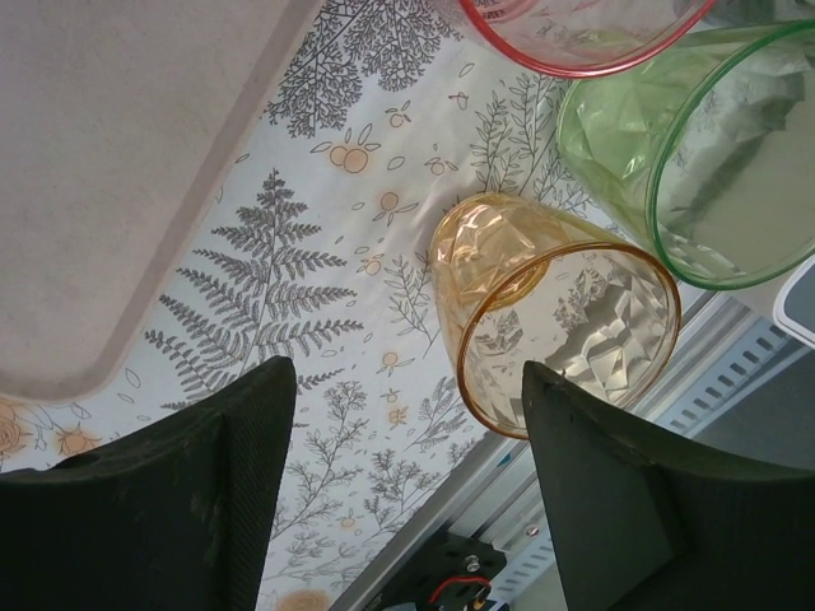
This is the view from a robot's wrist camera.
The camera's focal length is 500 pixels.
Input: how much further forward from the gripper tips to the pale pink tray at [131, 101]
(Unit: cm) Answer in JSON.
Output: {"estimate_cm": 9.9}
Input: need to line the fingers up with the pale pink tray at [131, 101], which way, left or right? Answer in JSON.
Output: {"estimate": "left"}
